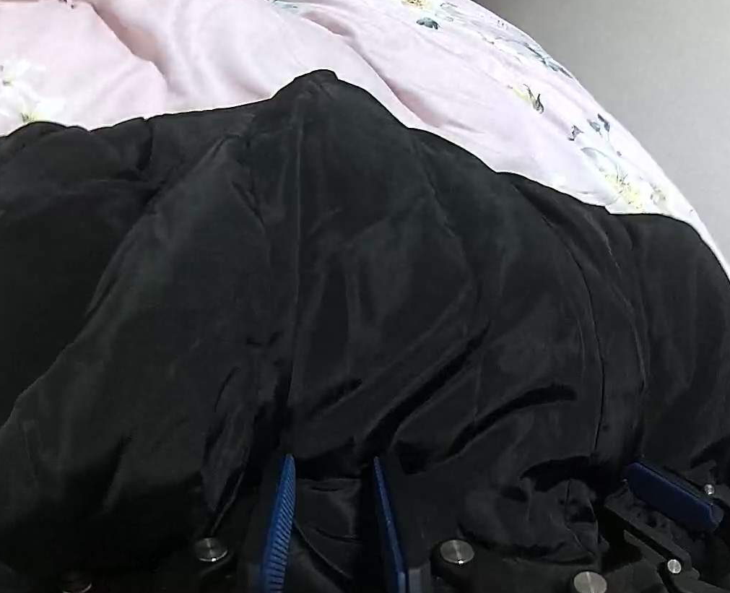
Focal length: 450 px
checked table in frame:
NO
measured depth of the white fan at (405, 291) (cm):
not in view
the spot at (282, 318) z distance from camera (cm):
11.0
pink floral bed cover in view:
YES
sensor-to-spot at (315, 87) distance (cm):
14.1
